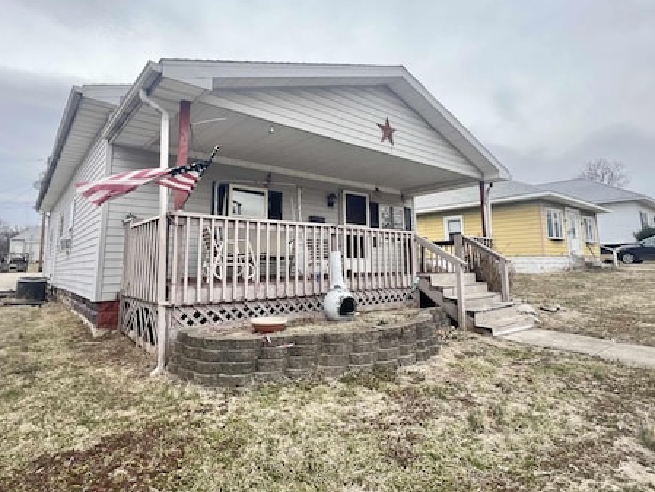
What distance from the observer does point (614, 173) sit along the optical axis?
49.6m

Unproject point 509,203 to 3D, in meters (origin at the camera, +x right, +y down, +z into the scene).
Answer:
(8.28, -1.98, 17.91)

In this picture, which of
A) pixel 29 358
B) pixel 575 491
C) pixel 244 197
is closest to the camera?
pixel 575 491

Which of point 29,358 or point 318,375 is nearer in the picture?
point 318,375

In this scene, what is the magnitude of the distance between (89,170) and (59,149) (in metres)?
1.06

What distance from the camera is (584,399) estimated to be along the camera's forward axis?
390 cm

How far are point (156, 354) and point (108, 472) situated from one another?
2.29m

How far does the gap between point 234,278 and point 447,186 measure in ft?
27.0

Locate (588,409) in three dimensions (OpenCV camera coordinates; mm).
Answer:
(2335, 1443, 3681)

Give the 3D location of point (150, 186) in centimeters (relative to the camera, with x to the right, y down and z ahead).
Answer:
(-338, -117, 756)

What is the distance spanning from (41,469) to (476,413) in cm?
328

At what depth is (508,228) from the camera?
59.7ft

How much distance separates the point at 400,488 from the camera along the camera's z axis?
8.35 feet

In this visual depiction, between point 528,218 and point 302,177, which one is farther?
point 528,218

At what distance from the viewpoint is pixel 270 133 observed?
698cm

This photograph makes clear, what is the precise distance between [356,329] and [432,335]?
3.55 ft

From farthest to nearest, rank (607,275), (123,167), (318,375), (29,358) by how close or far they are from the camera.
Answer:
(607,275), (123,167), (29,358), (318,375)

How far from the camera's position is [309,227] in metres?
6.32

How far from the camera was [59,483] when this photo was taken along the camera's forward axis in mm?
2594

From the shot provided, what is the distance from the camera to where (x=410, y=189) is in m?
12.3

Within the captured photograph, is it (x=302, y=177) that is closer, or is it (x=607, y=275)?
(x=302, y=177)

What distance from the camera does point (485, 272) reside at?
8.28 metres

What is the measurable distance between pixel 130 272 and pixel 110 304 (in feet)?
3.44
